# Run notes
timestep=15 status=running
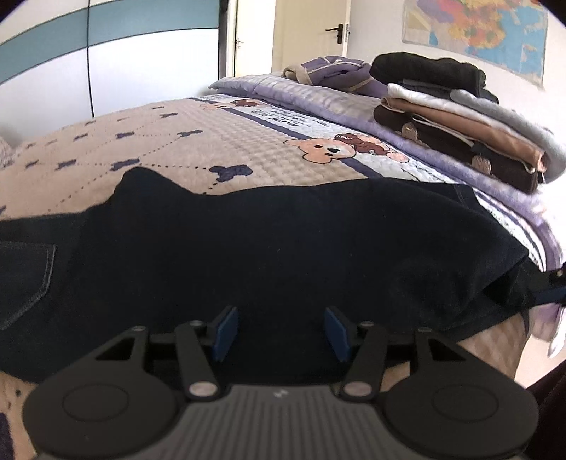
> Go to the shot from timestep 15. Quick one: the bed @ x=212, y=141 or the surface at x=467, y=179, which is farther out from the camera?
It's the bed @ x=212, y=141.
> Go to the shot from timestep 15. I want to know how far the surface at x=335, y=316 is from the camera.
I'd say 124 mm.
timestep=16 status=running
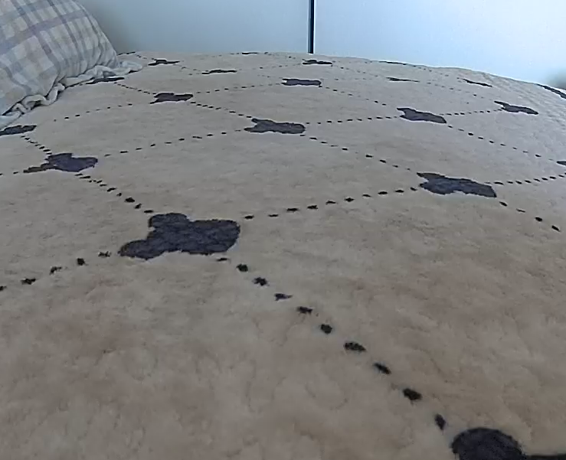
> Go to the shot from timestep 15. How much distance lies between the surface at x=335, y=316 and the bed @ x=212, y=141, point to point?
roughly 462 mm
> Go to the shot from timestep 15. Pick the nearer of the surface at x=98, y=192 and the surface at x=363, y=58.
The surface at x=98, y=192 is in front.
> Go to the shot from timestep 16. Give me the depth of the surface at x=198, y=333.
About 206 mm from the camera.
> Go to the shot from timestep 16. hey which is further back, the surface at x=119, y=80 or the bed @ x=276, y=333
The surface at x=119, y=80 is more distant.
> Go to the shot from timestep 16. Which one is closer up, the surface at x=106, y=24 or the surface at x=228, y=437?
Looks like the surface at x=228, y=437.
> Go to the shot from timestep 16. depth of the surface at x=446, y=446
156 mm or so.
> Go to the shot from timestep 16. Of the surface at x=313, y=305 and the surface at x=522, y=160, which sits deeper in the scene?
That's the surface at x=522, y=160.
